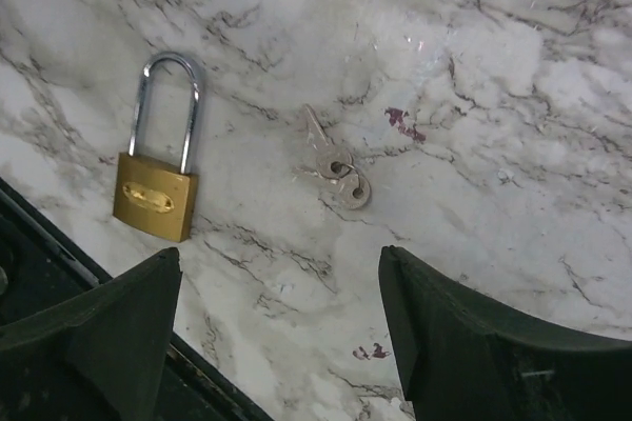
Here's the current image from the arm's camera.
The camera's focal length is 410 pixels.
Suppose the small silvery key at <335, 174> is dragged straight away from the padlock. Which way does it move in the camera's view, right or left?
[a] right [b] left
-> a
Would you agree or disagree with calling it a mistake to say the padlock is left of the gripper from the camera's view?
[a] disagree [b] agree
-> a
